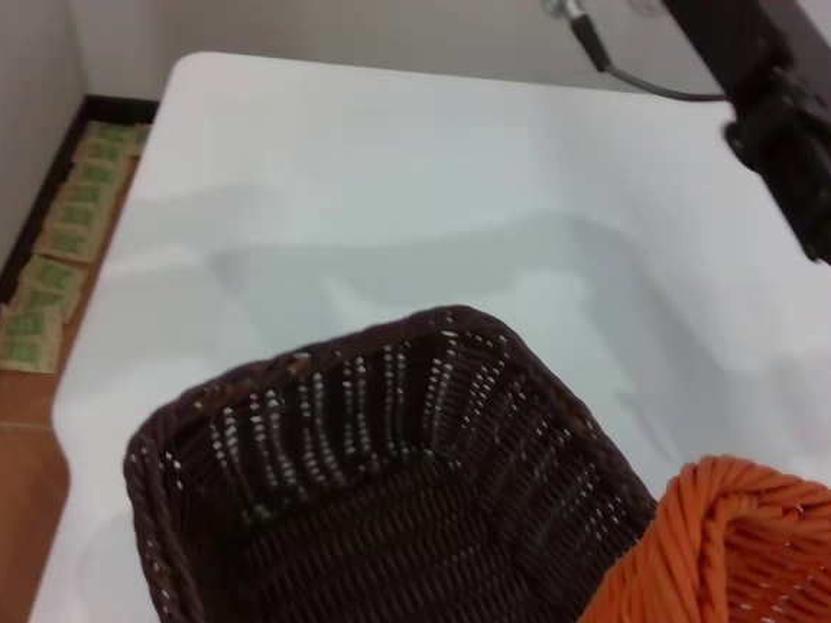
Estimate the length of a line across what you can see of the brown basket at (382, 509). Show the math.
Actual size ≈ 21.0 cm
Edge pixels: (151, 597), (621, 458)
Size in pixels = √((621 − 151)² + (597 − 458)²) = 490 px
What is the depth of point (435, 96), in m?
0.759
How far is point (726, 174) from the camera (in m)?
0.729
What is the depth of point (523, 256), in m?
0.635
